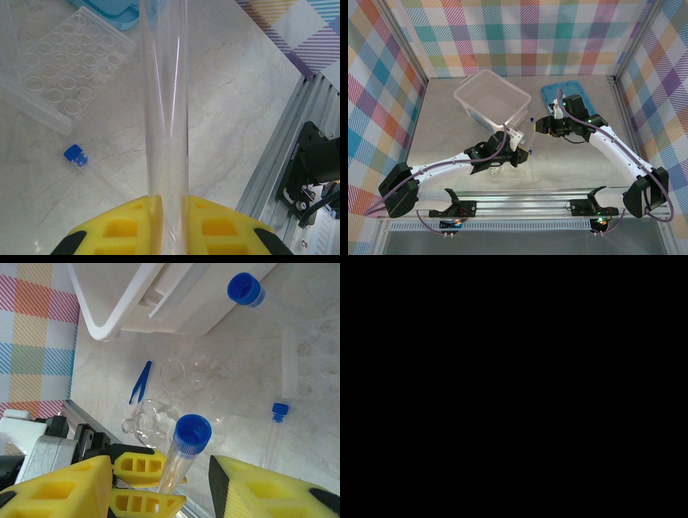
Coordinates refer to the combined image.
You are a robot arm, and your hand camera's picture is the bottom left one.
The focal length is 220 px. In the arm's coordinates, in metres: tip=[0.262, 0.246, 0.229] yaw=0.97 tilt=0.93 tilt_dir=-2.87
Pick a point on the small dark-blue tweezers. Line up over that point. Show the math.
Small dark-blue tweezers: pixel (141, 381)
Where the gripper would land: (299, 425)
Error right in the picture ≈ -0.268 m
Error up in the picture ≈ 0.069 m
Picture right, in the arm's axes = (cos(yaw), sin(yaw)) = (cos(0.97), sin(0.97)) = (0.565, 0.825)
Picture up, in the arm's axes = (-sin(yaw), cos(yaw)) = (-0.825, 0.565)
Move = error right · picture right + error up · picture up = -0.268 · (0.565, 0.825) + 0.069 · (-0.825, 0.565) = (-0.208, -0.182) m
New position = tip + move = (0.262, 0.246) + (-0.208, -0.182) = (0.054, 0.064) m
Distance to move = √((-0.208)² + (-0.182)²) = 0.276 m
Lined up before moving (within 0.02 m)? 0.276 ≥ 0.02, so no
